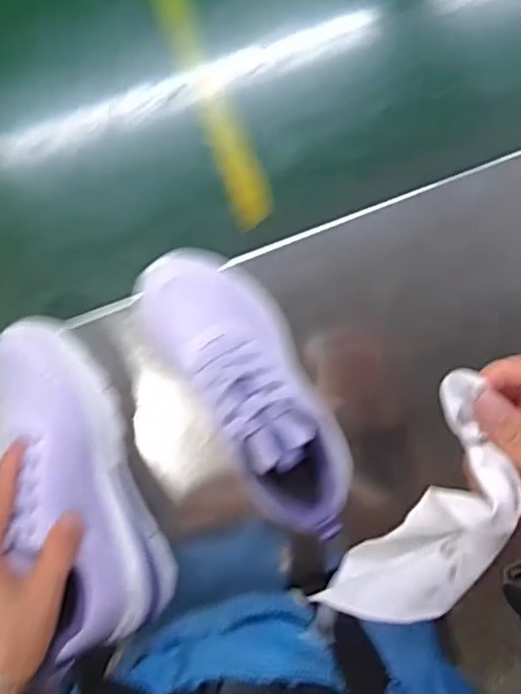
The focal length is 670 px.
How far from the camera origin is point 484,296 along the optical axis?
545 mm

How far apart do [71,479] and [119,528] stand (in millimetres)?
46

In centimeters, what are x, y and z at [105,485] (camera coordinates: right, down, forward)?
(-10.3, 9.2, 44.5)

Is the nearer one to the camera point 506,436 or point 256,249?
point 506,436

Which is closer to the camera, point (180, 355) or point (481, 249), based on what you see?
point (180, 355)

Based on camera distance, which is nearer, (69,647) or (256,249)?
(69,647)

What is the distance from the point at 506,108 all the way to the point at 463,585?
40.3 cm

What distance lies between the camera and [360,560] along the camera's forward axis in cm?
39.0

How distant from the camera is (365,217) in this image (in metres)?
0.531

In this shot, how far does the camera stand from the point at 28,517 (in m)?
0.408

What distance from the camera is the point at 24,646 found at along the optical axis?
365 millimetres

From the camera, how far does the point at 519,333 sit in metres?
0.546

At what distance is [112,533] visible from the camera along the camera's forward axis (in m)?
0.436

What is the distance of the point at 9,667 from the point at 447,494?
25.1 centimetres

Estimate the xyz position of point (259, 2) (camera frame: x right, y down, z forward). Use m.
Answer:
(-0.002, -0.508, 0.994)

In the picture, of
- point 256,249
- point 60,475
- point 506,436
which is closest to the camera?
point 506,436

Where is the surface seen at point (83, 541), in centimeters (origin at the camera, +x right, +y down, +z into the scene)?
(-11.1, 12.2, 41.8)

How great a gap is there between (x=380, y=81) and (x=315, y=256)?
0.534ft

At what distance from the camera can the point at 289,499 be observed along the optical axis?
0.467 m

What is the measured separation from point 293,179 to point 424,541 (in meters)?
0.310

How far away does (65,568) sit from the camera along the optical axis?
39.6 cm

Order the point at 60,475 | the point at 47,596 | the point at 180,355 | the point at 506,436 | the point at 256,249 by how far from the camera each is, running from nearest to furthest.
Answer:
the point at 506,436 < the point at 47,596 < the point at 60,475 < the point at 180,355 < the point at 256,249

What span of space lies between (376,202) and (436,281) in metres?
0.080
